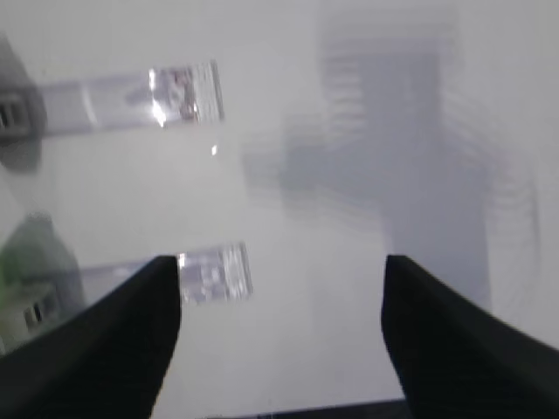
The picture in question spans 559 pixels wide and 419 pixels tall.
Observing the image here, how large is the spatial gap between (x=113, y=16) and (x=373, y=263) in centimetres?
22.6

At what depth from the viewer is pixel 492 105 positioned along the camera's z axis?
10.62 inches

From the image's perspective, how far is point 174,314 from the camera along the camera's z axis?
0.116 meters

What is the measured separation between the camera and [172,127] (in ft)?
0.887

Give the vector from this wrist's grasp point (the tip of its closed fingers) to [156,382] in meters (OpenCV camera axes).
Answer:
(-0.030, 0.020, -0.018)

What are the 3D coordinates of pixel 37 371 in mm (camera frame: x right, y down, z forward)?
(-37, 26, 65)

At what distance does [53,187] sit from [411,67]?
9.42 inches

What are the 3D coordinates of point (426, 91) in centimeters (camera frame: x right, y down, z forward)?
(9.0, -6.6, 26.7)

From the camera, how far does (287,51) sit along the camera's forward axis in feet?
0.858

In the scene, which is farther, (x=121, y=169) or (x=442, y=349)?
(x=121, y=169)

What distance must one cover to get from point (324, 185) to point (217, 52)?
107mm

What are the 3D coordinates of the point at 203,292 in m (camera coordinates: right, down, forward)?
(-0.054, 0.067, 0.294)

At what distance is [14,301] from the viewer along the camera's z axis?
0.262 meters

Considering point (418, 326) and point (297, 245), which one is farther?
point (297, 245)

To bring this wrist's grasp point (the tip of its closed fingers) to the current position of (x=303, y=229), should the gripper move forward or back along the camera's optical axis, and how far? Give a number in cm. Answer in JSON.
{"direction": "forward", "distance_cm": 16.3}

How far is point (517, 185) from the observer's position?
28.0cm

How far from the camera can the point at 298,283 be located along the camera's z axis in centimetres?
29.3

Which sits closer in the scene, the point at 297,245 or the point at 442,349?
the point at 442,349

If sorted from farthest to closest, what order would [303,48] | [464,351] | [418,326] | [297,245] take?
[297,245] → [303,48] → [418,326] → [464,351]

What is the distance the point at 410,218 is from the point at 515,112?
93 mm

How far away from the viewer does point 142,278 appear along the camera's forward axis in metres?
0.102

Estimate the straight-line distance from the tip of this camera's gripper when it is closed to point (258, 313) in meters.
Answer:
0.185

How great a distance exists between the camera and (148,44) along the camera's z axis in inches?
10.22

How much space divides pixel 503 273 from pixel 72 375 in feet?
0.962

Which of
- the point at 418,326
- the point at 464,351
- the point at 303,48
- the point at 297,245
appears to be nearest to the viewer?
the point at 464,351

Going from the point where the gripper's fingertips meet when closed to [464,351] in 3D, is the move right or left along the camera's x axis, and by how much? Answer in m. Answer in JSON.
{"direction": "right", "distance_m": 0.032}

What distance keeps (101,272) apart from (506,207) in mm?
273
